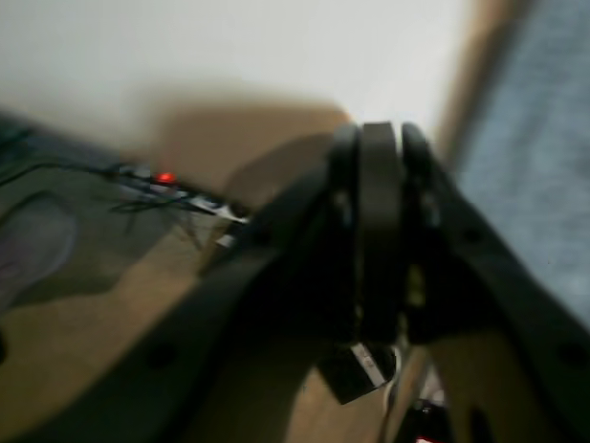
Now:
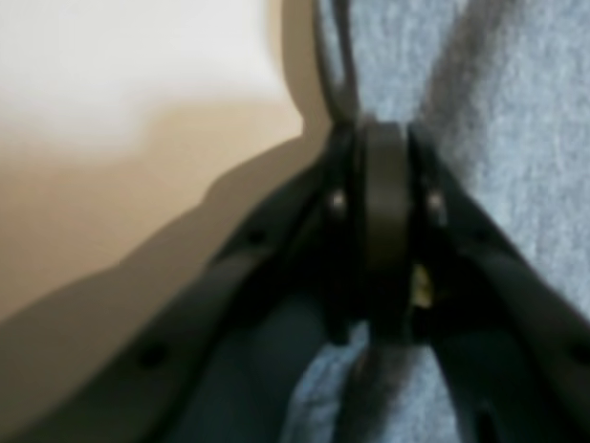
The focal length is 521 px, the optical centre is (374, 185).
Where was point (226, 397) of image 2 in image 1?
on the gripper
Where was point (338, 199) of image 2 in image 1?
on the gripper
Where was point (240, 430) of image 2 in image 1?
on the gripper
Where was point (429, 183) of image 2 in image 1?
on the gripper
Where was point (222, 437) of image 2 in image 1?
on the gripper
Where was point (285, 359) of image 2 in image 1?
on the gripper
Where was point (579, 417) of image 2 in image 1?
on the gripper
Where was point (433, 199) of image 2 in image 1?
on the gripper
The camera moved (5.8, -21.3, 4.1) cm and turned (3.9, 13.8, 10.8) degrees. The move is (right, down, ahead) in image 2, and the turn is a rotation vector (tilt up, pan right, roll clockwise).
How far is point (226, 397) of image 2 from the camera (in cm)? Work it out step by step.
Same point in image 1: it moves with the camera, so can't triangulate
Estimated depth ≈ 6.8 cm
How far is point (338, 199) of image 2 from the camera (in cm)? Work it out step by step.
Same point in image 1: it moves with the camera, so can't triangulate
Estimated depth ≈ 9.5 cm
